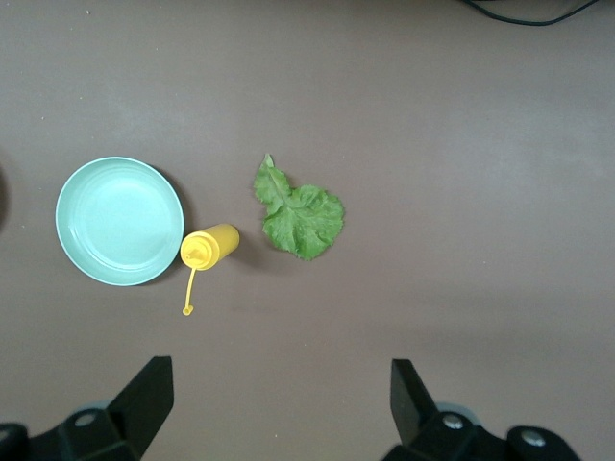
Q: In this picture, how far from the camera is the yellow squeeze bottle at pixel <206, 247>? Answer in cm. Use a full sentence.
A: The yellow squeeze bottle at pixel <206, 247> appears at a camera distance of 43.7 cm.
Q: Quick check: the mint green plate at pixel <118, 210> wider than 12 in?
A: no
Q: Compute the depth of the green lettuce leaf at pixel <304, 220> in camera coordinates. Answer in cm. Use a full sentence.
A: From the viewpoint of this photo, the green lettuce leaf at pixel <304, 220> is 57.0 cm away.
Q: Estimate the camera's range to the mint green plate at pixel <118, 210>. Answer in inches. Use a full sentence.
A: Relative to the camera, the mint green plate at pixel <118, 210> sits at a depth of 22.9 in.
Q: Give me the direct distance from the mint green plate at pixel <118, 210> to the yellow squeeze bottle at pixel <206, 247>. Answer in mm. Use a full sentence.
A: The segment joining the mint green plate at pixel <118, 210> and the yellow squeeze bottle at pixel <206, 247> has a length of 235 mm.
